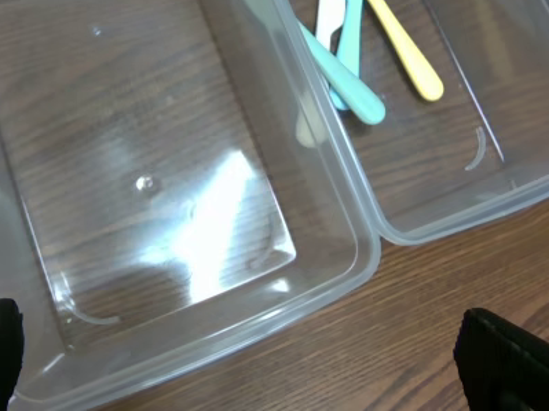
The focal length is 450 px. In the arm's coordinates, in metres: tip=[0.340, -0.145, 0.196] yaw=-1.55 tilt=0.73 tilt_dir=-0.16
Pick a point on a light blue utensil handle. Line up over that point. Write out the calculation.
Light blue utensil handle: at (361, 99)
Where the gripper would land: (190, 294)
Offset right in the picture: about 0.118 m
Offset up in the picture: about 0.140 m
Picture right, in the arm's axes = (cos(yaw), sin(yaw)) = (cos(-1.55), sin(-1.55)) = (0.021, -1.000)
Picture up, in the arm's axes = (-sin(yaw), cos(yaw)) = (1.000, 0.021)
Move = offset right * picture right + offset up * picture up = 0.118 * (0.021, -1.000) + 0.140 * (1.000, 0.021) = (0.142, -0.115) m
Goal = tip + move = (0.340, -0.145) + (0.142, -0.115) = (0.482, -0.260) m
Distance to move = sqrt(0.142^2 + (-0.115)^2) = 0.183 m
Already lined up (within 0.02 m)? 0.183 >= 0.02, so no
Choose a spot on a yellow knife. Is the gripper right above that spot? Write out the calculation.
Yellow knife: at (425, 79)
Where the gripper would land: (190, 294)
Offset right in the picture: about 0.173 m
Offset up in the picture: about 0.161 m
Picture right, in the arm's axes = (cos(yaw), sin(yaw)) = (cos(-1.55), sin(-1.55)) = (0.021, -1.000)
Picture up, in the arm's axes = (-sin(yaw), cos(yaw)) = (1.000, 0.021)
Move = offset right * picture right + offset up * picture up = 0.173 * (0.021, -1.000) + 0.161 * (1.000, 0.021) = (0.165, -0.170) m
Goal = tip + move = (0.340, -0.145) + (0.165, -0.170) = (0.505, -0.315) m
Distance to move = sqrt(0.165^2 + (-0.170)^2) = 0.237 m
Lined up (within 0.02 m)? 0.237 >= 0.02, so no
